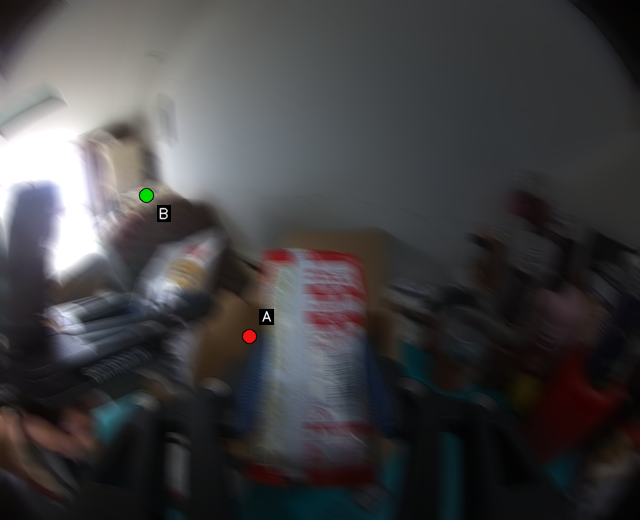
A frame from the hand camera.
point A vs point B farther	Point B
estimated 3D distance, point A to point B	2141 mm
